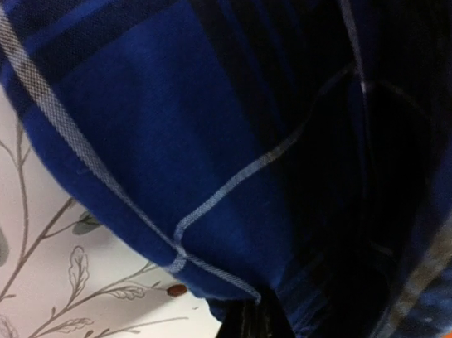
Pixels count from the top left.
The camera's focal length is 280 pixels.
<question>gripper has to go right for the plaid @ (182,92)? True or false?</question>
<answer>false</answer>
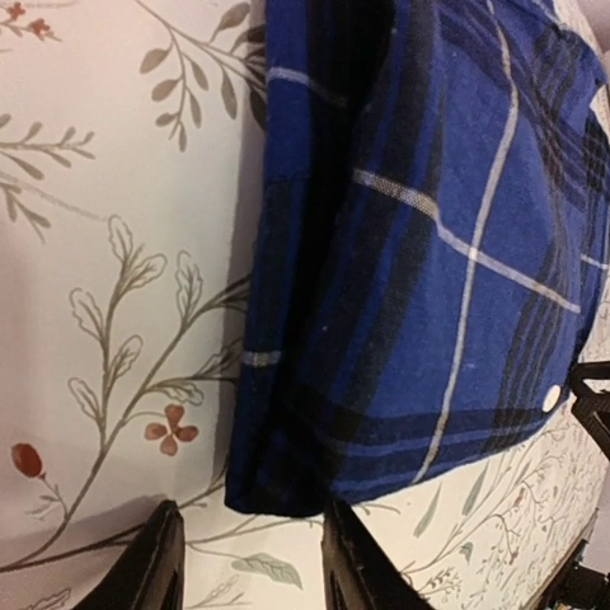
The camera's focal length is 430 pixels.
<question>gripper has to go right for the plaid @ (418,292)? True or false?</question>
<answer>true</answer>
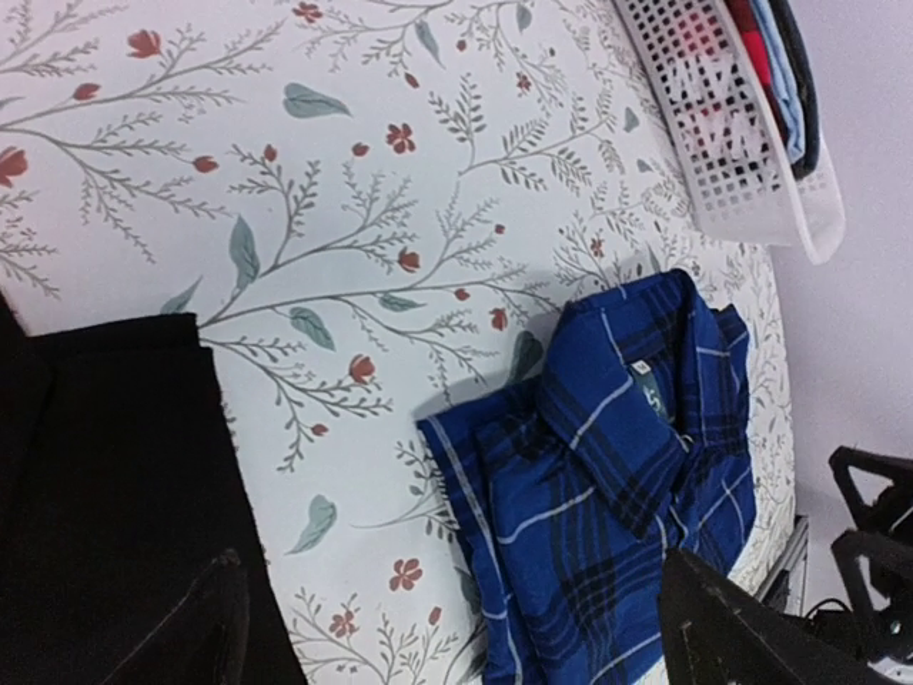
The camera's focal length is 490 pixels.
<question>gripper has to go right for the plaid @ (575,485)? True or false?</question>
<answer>true</answer>
